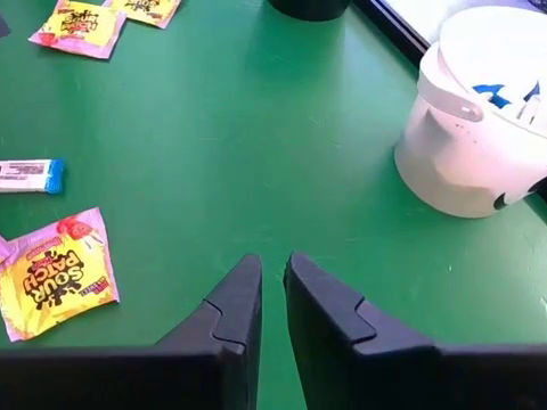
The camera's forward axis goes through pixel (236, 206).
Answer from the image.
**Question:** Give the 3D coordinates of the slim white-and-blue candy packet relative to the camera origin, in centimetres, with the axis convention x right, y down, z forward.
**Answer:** [-16.4, -2.4, 29.3]

